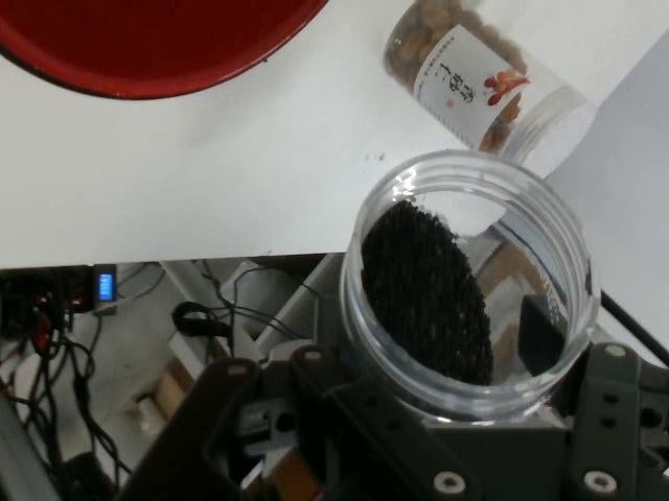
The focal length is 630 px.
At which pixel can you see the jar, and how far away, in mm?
(459, 303), 187 mm

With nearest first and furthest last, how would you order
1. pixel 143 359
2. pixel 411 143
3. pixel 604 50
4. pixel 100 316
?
1. pixel 411 143
2. pixel 604 50
3. pixel 100 316
4. pixel 143 359

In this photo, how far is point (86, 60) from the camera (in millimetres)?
198

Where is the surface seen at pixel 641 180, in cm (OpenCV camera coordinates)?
(45.0, -10.4, 93.9)

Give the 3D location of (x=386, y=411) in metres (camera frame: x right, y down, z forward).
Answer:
(0.009, 0.029, 0.112)

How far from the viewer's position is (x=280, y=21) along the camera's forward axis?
0.24m

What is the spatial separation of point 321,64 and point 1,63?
177 millimetres

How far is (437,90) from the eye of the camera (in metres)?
0.38

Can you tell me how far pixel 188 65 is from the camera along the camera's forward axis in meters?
0.23

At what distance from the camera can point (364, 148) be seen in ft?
1.55

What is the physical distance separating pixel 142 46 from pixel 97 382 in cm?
149.9

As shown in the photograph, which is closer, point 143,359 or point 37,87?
point 37,87

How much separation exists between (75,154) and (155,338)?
1365mm

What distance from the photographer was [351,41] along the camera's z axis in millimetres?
371

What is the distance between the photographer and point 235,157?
37.7 centimetres

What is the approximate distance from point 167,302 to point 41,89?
1295 millimetres

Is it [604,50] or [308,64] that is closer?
[308,64]

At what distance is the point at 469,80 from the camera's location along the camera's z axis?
0.36m
